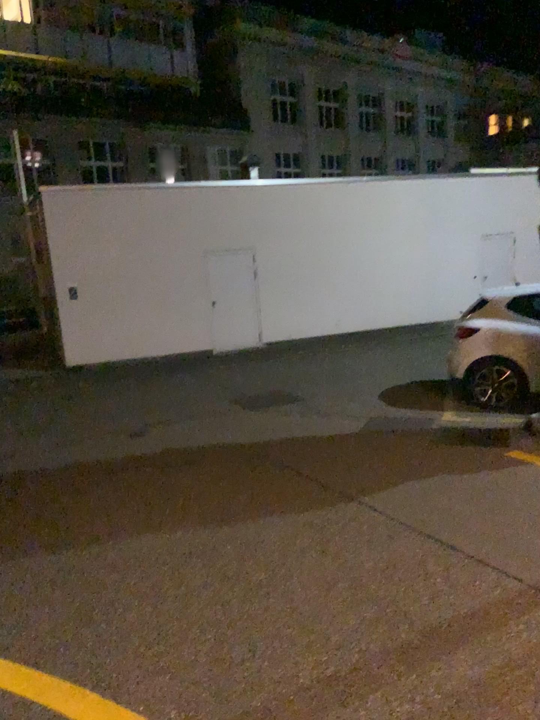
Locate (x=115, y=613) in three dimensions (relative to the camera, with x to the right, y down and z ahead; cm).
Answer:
(-84, 142, 328)

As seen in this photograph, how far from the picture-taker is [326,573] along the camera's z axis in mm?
3488

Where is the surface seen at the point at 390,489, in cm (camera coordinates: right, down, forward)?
(94, 106, 464)

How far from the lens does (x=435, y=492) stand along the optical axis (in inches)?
177

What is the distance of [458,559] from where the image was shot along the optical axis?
3518 millimetres

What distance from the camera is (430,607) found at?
3.07 metres

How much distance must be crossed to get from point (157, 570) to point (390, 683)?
5.37 feet

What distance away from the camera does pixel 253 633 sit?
2996 mm

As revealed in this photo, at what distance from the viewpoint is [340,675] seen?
2662 mm

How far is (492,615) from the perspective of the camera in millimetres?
2959

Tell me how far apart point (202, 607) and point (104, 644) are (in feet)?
1.74

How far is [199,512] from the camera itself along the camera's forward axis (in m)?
4.56

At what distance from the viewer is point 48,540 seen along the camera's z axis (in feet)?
13.9

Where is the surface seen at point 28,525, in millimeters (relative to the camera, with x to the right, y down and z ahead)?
(-1806, 1305, 4508)
